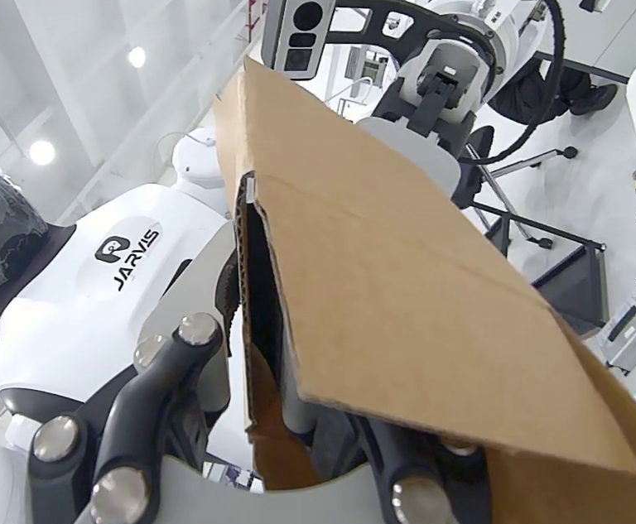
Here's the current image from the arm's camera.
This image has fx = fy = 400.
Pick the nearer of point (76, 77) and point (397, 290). point (397, 290)
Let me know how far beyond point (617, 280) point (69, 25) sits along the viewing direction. 1.97 meters
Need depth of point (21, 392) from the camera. 0.35 meters
